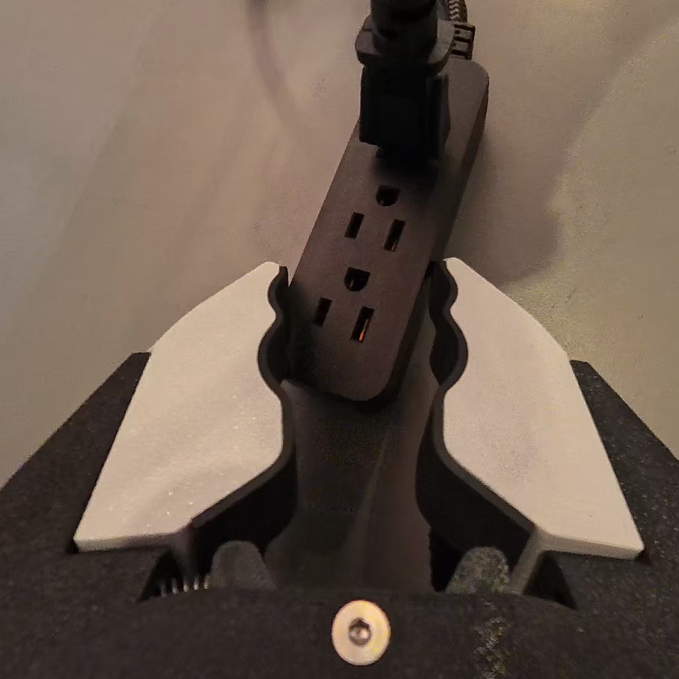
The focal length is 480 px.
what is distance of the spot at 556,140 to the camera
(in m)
0.163 m
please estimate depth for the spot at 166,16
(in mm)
210 mm
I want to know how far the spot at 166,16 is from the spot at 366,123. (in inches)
5.8 in
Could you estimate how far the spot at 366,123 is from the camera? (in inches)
5.1 in
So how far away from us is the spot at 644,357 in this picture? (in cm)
14.1 cm
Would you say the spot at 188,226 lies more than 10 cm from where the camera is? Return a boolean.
true
